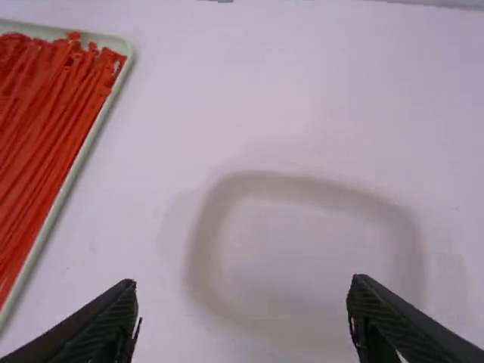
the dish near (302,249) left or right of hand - right
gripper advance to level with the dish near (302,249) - 15 centimeters
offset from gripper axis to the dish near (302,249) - right 5 centimeters / down 10 centimeters
